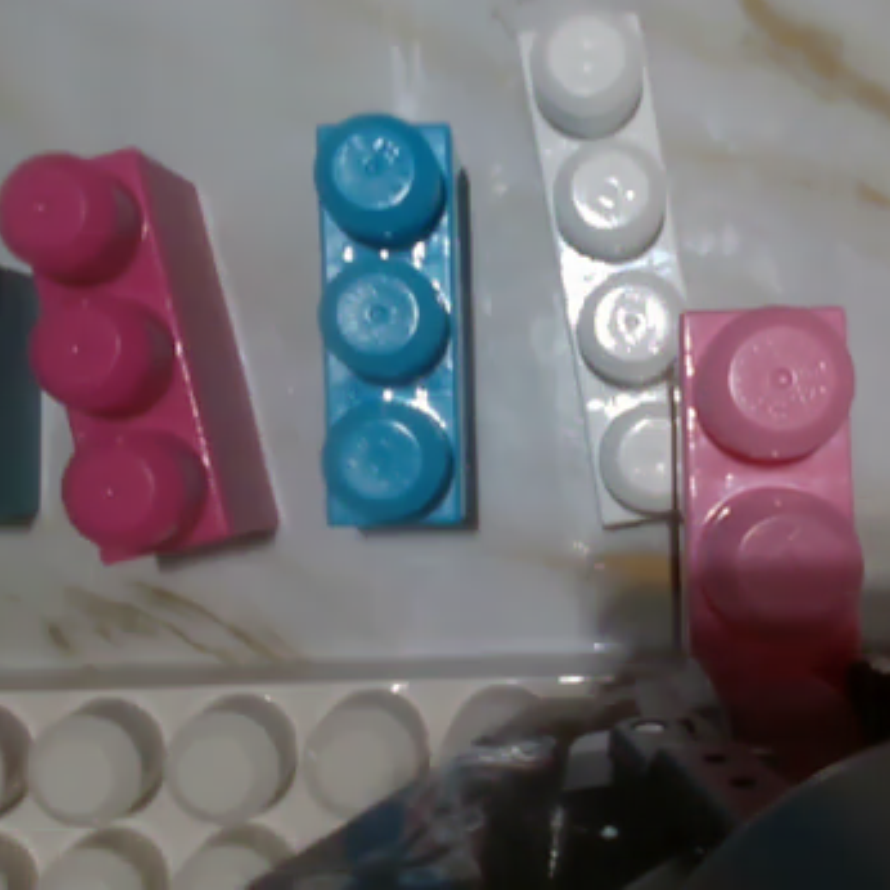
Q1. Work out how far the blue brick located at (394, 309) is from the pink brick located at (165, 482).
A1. 6.2 cm

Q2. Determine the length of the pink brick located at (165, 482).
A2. 9.0 cm

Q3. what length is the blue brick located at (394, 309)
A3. 8.8 cm

